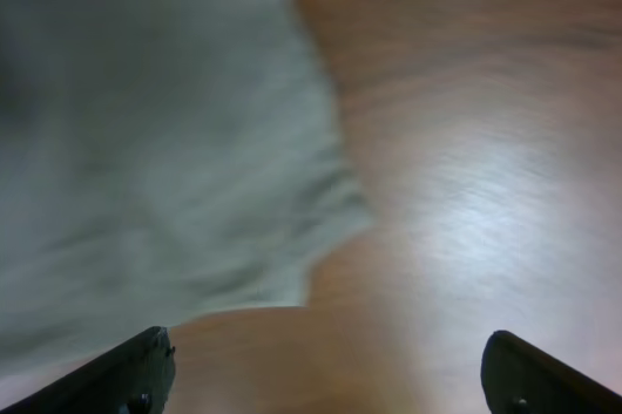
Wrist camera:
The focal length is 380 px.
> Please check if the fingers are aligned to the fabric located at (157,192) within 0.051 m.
No.
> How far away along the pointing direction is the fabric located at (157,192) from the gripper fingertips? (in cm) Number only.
9.1
